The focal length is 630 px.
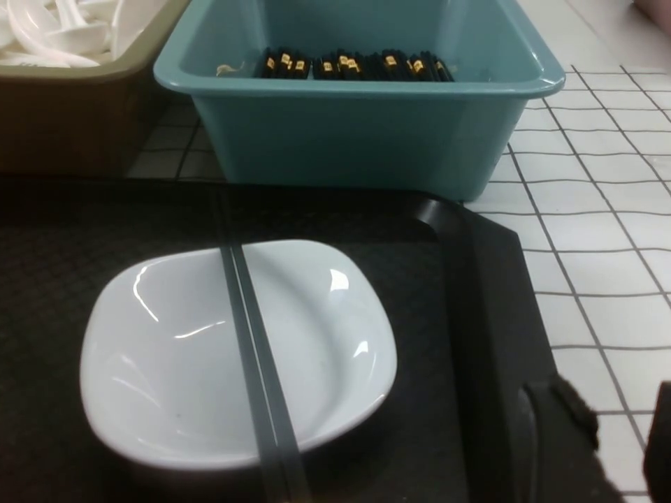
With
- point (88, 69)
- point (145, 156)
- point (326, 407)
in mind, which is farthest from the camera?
point (145, 156)

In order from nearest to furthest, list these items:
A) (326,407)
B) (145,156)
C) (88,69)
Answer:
(326,407)
(88,69)
(145,156)

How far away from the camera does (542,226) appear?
395mm

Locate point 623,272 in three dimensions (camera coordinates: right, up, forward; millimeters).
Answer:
(167, -12, 359)

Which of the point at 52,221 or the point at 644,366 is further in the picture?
the point at 52,221

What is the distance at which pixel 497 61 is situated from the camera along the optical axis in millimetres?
446

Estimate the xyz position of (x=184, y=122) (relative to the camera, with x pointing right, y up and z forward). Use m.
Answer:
(-0.116, 0.099, 0.500)

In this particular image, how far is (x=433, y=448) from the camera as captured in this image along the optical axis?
26.2cm

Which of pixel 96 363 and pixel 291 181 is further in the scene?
pixel 291 181

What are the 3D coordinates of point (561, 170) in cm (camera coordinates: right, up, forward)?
(16.3, 5.9, 44.9)

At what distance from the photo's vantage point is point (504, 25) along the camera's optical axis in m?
0.435

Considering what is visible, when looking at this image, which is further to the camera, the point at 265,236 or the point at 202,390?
the point at 265,236

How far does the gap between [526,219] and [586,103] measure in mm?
195

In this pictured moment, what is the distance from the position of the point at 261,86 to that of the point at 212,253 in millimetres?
92

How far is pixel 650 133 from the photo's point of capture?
1.617 feet

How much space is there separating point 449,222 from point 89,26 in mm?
268

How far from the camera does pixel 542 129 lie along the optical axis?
0.500 metres

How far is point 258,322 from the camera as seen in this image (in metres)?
0.305

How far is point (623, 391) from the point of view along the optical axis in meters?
0.290

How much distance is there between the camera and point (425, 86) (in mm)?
340

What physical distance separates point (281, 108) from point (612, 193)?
0.234 metres

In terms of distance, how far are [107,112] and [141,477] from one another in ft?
0.745

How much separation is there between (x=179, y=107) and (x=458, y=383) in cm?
34.3
